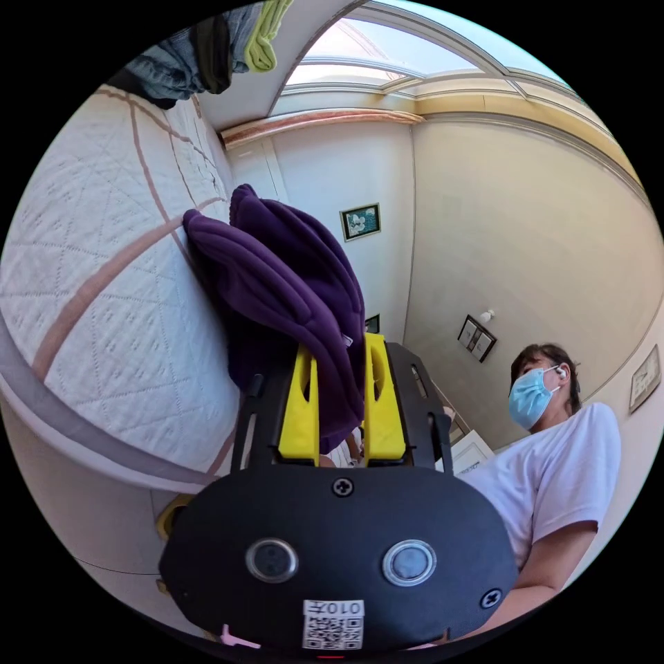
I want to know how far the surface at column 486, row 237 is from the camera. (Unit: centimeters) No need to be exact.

Approximately 156 centimeters.

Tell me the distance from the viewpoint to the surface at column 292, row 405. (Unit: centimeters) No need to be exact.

8 centimeters, roughly.

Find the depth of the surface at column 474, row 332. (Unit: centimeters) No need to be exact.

230 centimeters or so.

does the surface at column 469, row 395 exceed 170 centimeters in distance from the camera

yes

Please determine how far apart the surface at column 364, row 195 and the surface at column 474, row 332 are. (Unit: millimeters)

Close to 2324 millimeters.

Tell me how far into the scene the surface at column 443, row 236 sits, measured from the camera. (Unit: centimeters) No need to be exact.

Approximately 212 centimeters.

